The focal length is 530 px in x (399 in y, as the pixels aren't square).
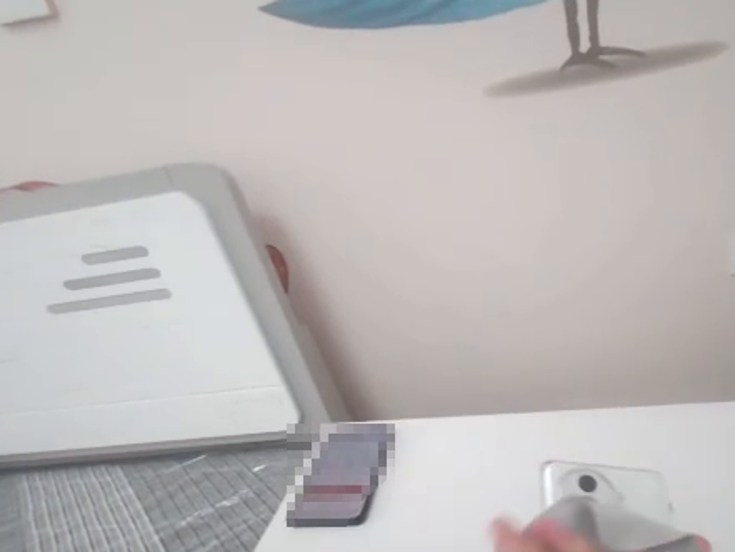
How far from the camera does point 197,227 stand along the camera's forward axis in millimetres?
770

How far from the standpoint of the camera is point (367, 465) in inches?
19.95

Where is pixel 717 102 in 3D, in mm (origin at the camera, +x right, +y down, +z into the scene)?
(483, -313, 740)

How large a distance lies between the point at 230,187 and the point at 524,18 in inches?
18.45

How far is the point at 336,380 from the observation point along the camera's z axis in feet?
2.942

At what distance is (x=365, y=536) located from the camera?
1.382ft

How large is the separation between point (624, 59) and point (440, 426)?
2.191 ft

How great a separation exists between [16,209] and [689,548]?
0.951 metres

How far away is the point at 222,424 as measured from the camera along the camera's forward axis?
0.851m

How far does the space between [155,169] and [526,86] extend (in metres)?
0.513

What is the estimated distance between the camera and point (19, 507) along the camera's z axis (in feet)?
2.897

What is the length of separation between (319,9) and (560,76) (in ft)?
1.059

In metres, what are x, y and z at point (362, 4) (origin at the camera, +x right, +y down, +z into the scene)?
(-0.001, -0.439, 0.739)

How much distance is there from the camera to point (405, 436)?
53.3cm

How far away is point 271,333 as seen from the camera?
794mm

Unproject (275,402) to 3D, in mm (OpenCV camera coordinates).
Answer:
(-145, 269, 829)

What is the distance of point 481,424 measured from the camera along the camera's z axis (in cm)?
52.6
